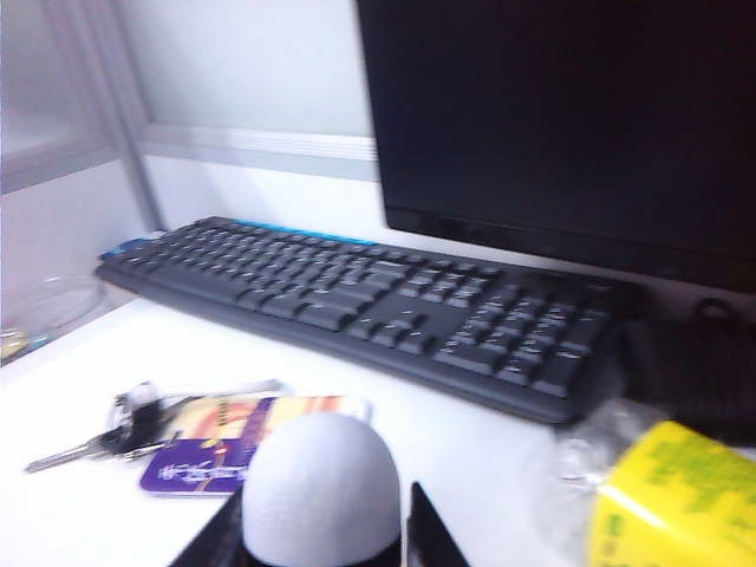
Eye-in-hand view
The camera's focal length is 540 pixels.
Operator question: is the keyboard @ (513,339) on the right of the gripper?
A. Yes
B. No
A
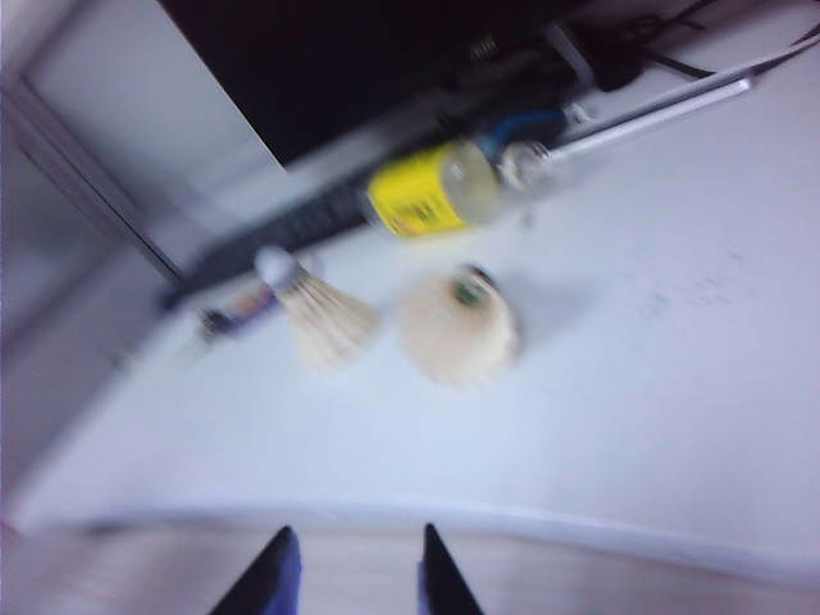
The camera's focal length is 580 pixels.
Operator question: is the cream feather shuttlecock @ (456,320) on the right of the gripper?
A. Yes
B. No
A
